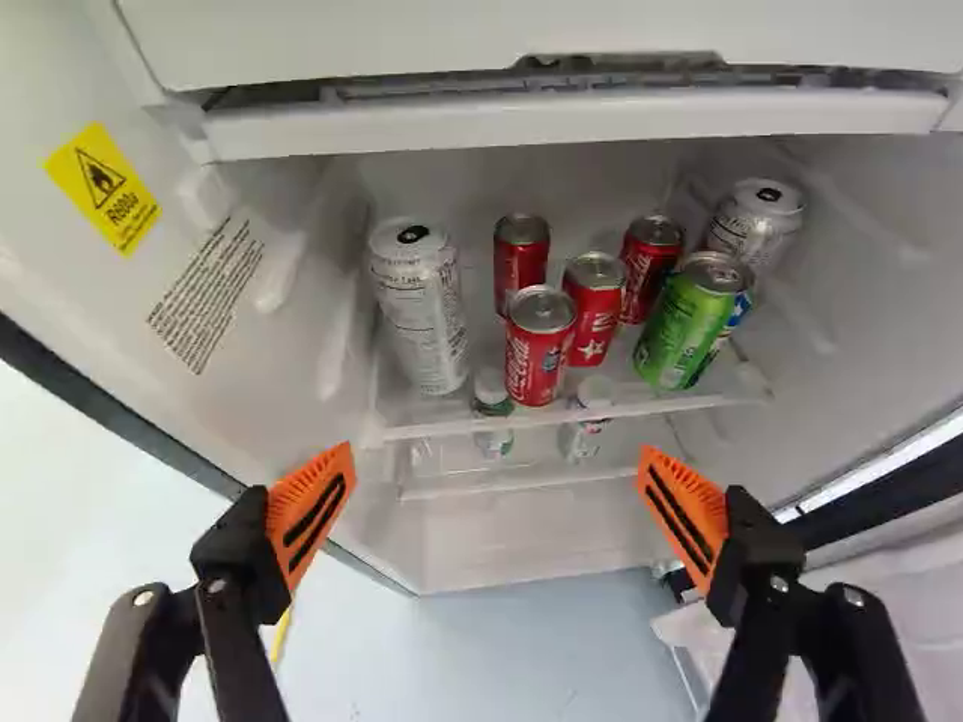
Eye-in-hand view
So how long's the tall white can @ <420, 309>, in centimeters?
15.7 centimeters

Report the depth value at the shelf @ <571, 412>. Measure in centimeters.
34.1 centimeters

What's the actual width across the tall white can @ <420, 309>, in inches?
2.4 inches

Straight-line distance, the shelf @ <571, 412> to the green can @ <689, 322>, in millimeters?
127 millimeters

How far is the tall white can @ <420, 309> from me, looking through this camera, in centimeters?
26.6 centimeters

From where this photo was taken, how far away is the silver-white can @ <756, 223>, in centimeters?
27.2 centimeters

